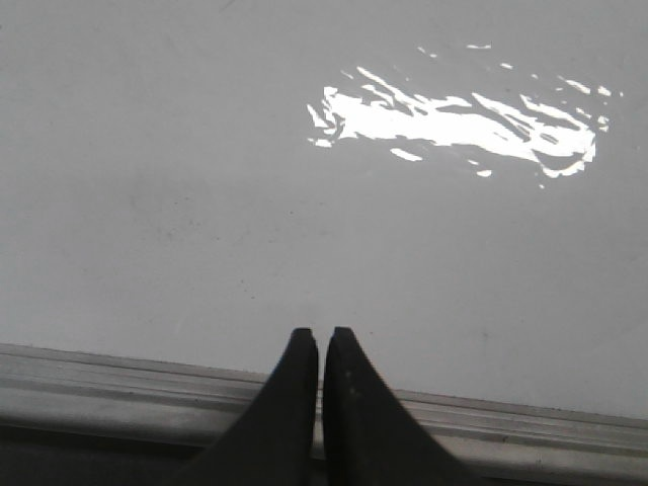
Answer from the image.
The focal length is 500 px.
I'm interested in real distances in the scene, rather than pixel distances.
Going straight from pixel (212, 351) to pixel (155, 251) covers 3.7 centimetres.
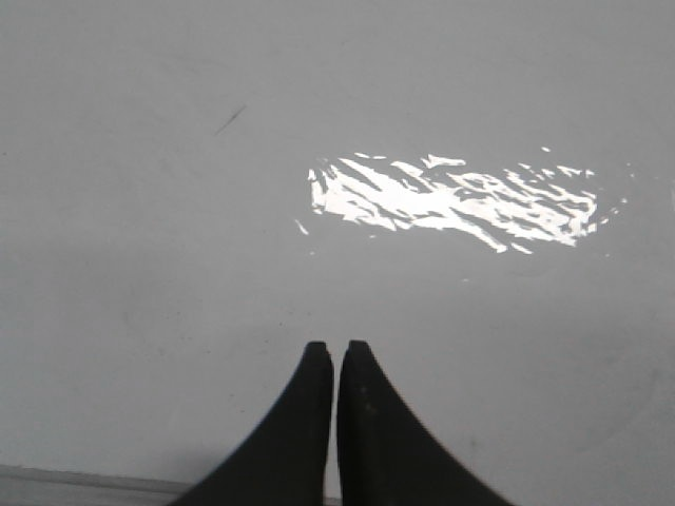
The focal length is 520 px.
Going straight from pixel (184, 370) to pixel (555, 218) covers 15.0 centimetres.
